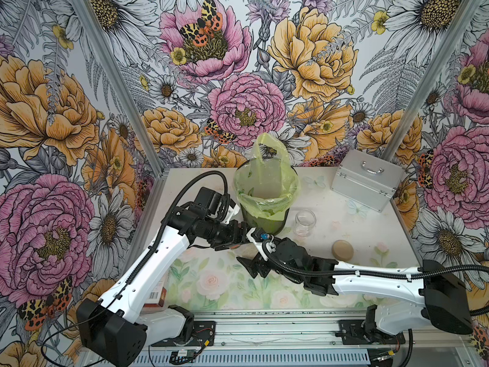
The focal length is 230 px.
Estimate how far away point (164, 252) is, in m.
0.47
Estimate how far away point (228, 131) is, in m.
1.10
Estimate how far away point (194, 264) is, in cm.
90.6
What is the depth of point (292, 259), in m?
0.55
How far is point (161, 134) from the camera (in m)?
1.11
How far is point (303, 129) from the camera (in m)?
1.10
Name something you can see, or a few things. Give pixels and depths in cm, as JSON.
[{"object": "yellow-green plastic bin bag", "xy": [267, 184], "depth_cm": 98.7}]
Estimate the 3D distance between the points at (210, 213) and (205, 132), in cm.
60.2
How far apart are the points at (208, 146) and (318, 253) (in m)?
0.72
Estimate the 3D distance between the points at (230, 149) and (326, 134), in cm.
48.0
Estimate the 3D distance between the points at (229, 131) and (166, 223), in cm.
69.8
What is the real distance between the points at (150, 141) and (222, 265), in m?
0.70
